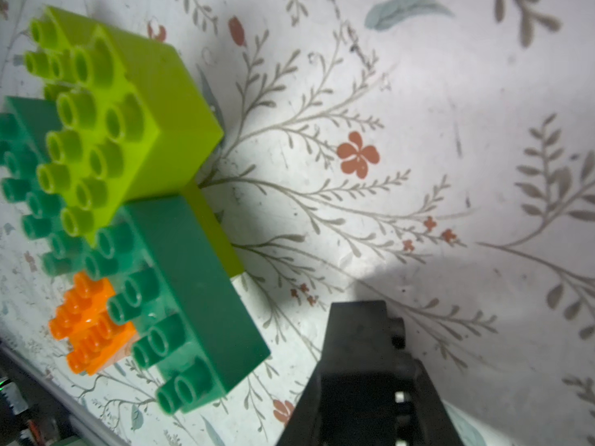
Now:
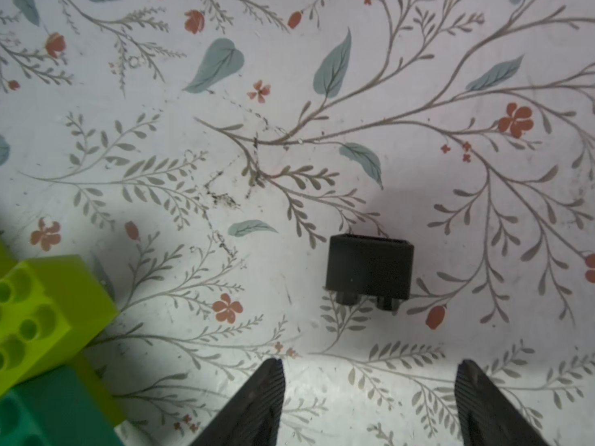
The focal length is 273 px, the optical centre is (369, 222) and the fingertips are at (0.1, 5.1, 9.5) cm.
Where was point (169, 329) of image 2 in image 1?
[284, 176]
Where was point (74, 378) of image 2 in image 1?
[187, 211]
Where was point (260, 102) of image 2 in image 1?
out of view
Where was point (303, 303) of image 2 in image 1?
[484, 157]
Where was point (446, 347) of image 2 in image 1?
out of view
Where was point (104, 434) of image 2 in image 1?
[219, 279]
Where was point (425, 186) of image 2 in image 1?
out of view
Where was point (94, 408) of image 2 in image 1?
[209, 249]
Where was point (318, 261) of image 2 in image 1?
[530, 76]
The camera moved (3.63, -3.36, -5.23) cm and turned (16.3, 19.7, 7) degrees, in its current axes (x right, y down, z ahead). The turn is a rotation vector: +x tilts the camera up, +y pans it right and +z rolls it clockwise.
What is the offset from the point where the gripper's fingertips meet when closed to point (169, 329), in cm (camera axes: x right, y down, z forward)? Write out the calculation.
In image 1: (284, 176)
Lens distortion: small, but non-square pixels can throw off triangulation
Depth by eye ≈ 13.9 cm
Right of the camera ≈ -10.2 cm
Down from the camera ≈ 5.1 cm
Offset = (right, down, depth) - fingertips = (-10.2, 5.1, 13.9) - (0.1, 5.1, 9.5) = (-10.3, 0.0, 4.4) cm
Would closing now pinch that exact spot? no
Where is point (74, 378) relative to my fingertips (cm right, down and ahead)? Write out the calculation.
In image 1: (187, 211)
Lens distortion: small
With the camera's turn undone = (187, 211) rotated by (-16.3, -19.7, -7) degrees = (-10, 344)
Disparity in x = -10 - 74 = -84 px
Pixels from centre = -10 - 369 = -379 px
Depth = (focal length · move right - pixels from centre · move ahead) / disparity = (273 · 3.63 - (-379) · (-5.23)) / (-84) = (990.99 - 1982.17) / (-84) = -991.18 / (-84) = 11.8 cm
Right of the camera ≈ -12.8 cm
Down from the camera ≈ 6.4 cm
Offset = (right, down, depth) - fingertips = (-12.8, 6.4, 11.8) - (0.1, 5.1, 9.5) = (-12.9, 1.3, 2.3) cm
Would closing now pinch that exact spot? no
